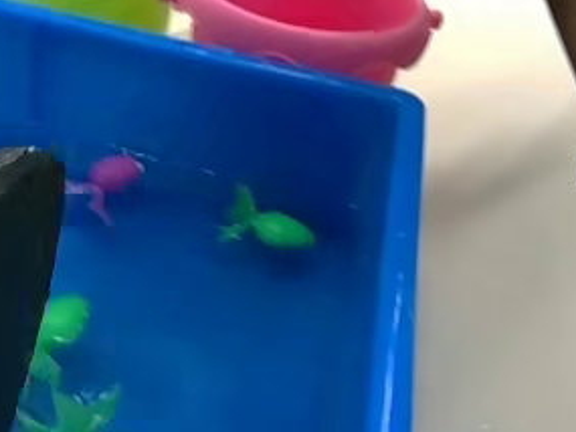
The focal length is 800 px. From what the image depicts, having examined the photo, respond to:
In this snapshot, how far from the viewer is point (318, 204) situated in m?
0.31

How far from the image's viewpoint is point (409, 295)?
0.21 meters

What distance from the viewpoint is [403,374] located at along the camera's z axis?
0.621 feet

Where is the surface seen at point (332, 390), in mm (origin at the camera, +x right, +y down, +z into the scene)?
(14, 55, 259)

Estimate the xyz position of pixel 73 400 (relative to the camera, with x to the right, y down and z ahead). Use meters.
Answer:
(-0.060, 0.051, 0.231)

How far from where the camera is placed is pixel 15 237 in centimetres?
7.9

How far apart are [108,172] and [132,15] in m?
0.09

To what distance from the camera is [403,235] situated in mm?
224

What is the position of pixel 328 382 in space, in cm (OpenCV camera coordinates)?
(1.3, 5.2, 26.1)

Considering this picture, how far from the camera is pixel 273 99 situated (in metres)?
0.30

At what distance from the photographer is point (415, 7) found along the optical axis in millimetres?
335

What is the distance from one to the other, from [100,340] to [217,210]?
0.08 metres

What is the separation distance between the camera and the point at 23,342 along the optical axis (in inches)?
3.29

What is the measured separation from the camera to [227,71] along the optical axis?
0.967 ft

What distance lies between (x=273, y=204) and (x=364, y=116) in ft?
0.17
